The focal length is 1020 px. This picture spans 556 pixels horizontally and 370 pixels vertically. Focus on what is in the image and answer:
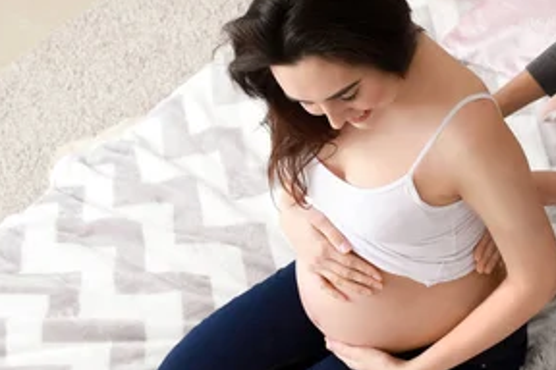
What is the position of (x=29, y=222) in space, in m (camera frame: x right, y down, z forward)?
(-0.42, 0.06, 1.79)

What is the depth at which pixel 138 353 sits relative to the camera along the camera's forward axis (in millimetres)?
1620

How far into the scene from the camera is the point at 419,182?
1.22 metres

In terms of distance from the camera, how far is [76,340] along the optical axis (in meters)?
1.64

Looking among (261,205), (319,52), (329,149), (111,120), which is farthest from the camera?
(111,120)

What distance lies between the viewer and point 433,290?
1.35 m

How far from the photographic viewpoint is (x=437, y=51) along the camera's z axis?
1.22 m

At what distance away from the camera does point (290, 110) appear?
1253 millimetres

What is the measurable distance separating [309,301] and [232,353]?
14cm

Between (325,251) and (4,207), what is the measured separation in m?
1.14

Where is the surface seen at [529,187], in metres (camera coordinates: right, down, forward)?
(0.30, 0.00, 1.19)

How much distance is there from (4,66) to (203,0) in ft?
1.65

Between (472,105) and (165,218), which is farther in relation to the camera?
(165,218)

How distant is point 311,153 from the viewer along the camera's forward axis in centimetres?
130

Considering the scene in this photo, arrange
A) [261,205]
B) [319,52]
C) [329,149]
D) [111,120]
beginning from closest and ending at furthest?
[319,52]
[329,149]
[261,205]
[111,120]

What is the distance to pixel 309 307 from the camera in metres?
1.45

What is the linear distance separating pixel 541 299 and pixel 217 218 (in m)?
0.66

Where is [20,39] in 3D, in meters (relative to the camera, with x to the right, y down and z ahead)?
(-0.63, -0.36, 2.60)

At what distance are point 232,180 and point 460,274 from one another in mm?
566

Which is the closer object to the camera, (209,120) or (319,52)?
(319,52)

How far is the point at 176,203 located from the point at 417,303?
1.85ft

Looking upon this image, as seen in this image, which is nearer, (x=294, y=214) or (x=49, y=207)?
(x=294, y=214)

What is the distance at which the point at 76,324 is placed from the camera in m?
1.64
